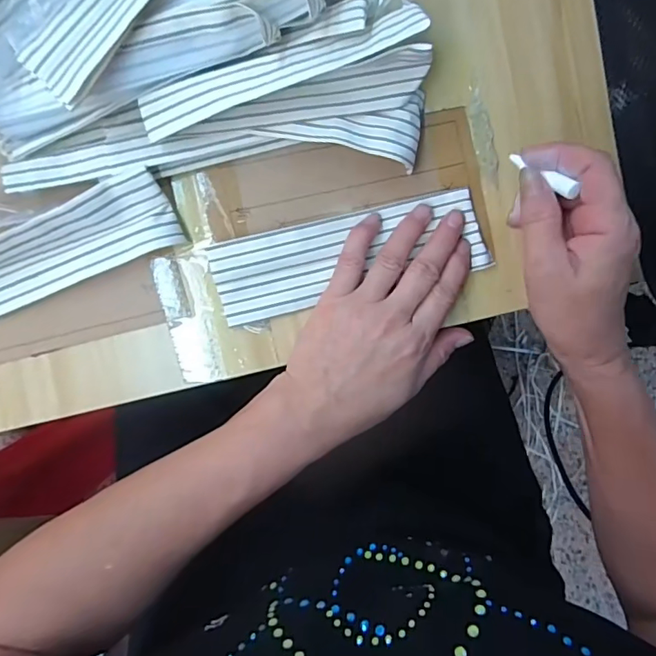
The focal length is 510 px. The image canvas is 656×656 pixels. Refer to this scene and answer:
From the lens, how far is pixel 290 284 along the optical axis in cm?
33.2

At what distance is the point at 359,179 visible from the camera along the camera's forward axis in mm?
326

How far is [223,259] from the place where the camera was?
0.323m

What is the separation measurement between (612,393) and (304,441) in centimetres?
17.7

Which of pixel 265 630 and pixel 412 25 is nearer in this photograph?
pixel 265 630

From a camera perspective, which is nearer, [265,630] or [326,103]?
[265,630]

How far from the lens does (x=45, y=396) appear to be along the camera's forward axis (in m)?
0.351

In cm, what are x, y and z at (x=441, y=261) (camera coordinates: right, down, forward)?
(7.4, -4.3, 30.9)

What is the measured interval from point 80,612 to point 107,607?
0.011 m

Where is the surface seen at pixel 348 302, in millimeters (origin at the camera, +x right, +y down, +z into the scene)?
(16, -17, 308)

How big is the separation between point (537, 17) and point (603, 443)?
275 millimetres

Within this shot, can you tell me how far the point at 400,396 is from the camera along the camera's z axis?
31.0 centimetres

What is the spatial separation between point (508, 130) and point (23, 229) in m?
0.300

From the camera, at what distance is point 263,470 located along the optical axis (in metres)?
0.301

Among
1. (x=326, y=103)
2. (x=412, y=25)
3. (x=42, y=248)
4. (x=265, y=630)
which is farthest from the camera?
(x=42, y=248)

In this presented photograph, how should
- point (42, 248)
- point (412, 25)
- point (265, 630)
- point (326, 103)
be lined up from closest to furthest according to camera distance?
1. point (265, 630)
2. point (412, 25)
3. point (326, 103)
4. point (42, 248)

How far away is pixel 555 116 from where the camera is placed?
0.315m

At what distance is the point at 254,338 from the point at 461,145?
0.185 metres

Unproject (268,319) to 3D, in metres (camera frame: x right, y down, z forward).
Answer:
(-0.034, -0.008, 0.338)

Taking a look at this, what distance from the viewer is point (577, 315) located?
0.831ft

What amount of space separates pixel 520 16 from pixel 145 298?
0.996ft

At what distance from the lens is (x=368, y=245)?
1.047ft

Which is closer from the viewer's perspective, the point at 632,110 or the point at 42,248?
the point at 632,110
